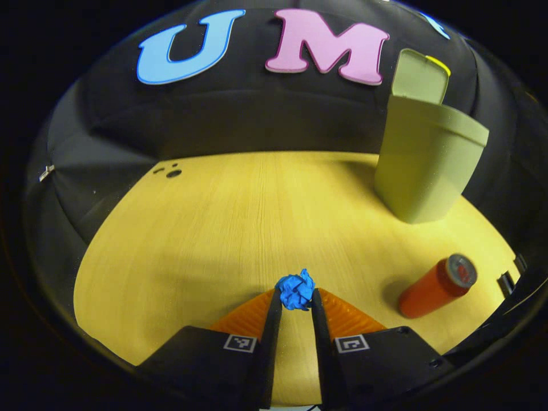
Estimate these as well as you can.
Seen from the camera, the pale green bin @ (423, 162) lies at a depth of 0.240 metres.
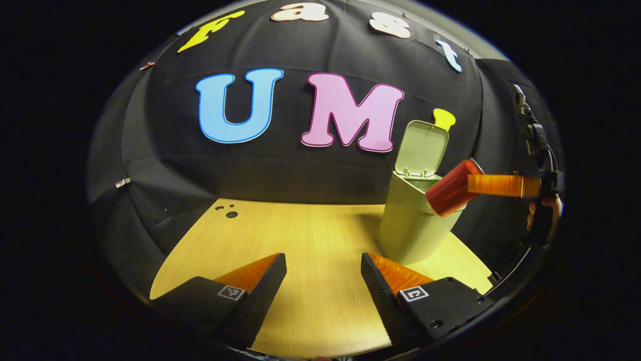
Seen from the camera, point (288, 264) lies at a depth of 0.404 metres.
